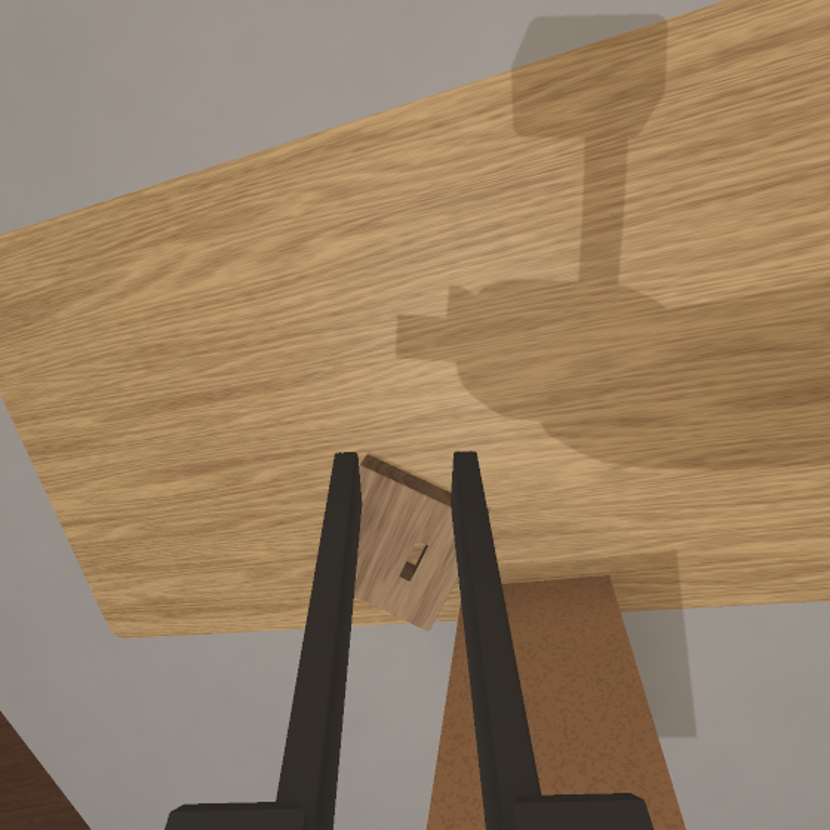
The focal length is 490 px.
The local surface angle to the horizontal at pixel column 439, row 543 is 0°.
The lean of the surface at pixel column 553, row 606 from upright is 0°.
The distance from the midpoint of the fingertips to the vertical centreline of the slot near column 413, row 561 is 11.8cm.
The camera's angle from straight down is 21°.
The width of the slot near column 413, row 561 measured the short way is 0.7cm.
